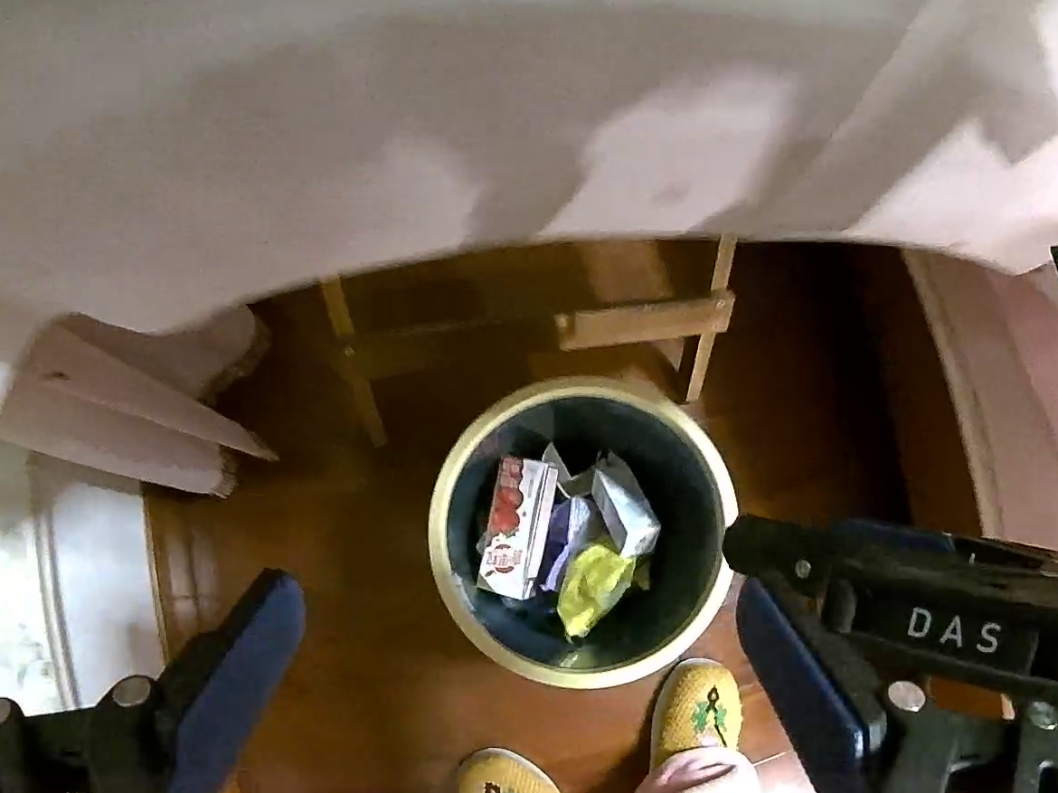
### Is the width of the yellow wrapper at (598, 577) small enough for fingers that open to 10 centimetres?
Yes.

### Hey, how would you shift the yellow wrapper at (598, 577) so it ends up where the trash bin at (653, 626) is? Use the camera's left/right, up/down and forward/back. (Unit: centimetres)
4.1 centimetres to the right / 2.9 centimetres down / 6.0 centimetres back.

